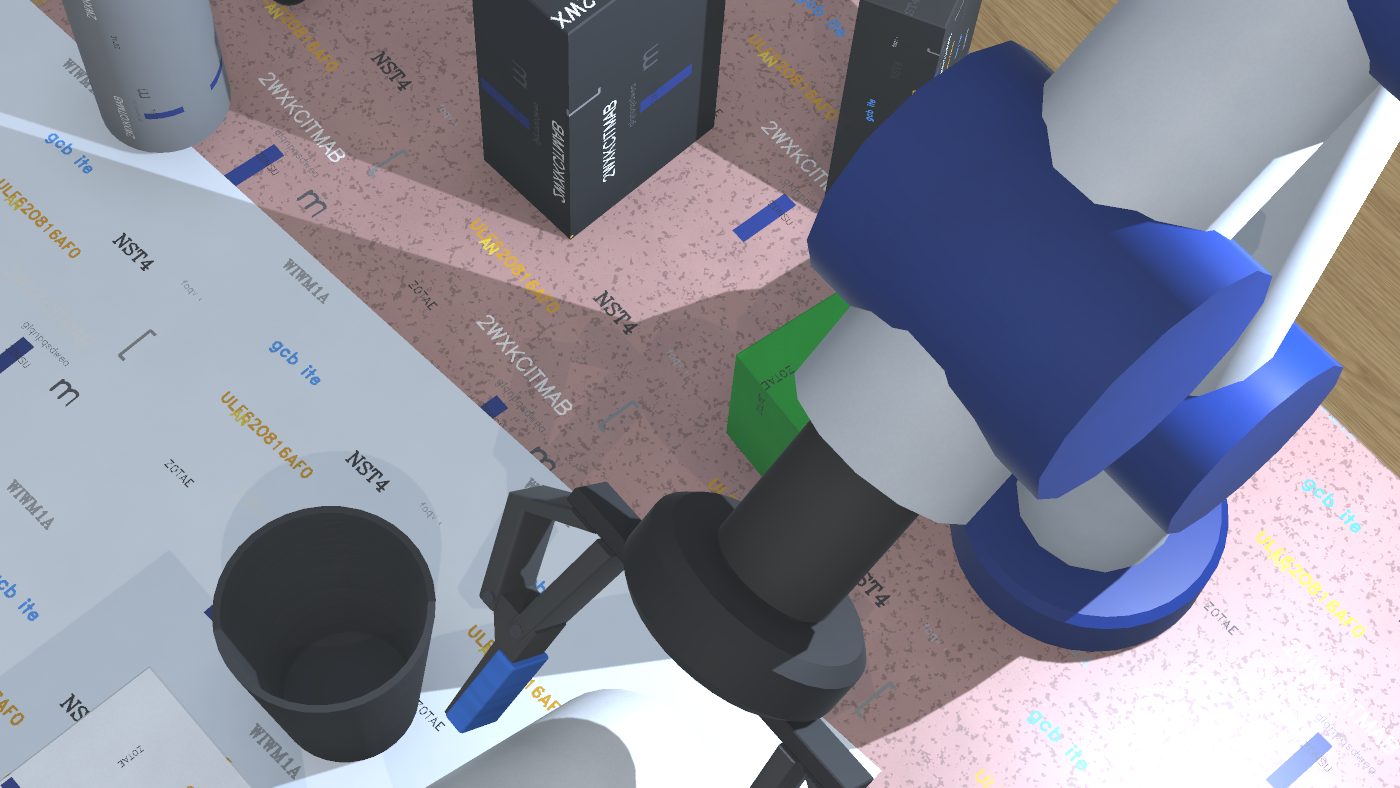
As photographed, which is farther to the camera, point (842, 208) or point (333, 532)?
point (333, 532)

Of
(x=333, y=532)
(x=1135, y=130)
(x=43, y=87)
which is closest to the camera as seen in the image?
(x=1135, y=130)

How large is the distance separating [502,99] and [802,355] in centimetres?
18.8

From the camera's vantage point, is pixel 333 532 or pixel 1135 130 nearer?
pixel 1135 130

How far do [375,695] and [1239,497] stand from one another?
409 millimetres

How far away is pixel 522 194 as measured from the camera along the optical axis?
1.051 meters

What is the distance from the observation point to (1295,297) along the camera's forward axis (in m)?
0.742

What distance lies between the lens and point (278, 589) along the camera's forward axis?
2.923 feet

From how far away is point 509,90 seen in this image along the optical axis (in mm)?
982

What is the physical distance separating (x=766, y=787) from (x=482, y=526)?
32.4cm

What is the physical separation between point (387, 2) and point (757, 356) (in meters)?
0.307

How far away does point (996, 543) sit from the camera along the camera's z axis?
942 mm

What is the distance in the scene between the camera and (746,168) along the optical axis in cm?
106.6

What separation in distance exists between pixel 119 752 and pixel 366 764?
0.197m

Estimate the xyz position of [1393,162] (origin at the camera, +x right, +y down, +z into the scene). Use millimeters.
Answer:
(656, -219, 2075)

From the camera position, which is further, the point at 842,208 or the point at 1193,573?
the point at 1193,573

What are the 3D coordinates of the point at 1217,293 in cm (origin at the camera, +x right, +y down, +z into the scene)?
(13.8, -2.7, 58.3)

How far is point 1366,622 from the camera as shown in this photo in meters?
0.971

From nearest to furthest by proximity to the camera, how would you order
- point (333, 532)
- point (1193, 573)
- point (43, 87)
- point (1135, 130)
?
1. point (1135, 130)
2. point (333, 532)
3. point (1193, 573)
4. point (43, 87)

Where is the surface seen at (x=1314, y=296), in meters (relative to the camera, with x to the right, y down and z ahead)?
(0.561, -0.089, 2.003)

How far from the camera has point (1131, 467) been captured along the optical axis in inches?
32.09

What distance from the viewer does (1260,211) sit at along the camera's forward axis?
686 millimetres

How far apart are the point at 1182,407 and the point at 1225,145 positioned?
8.74 inches
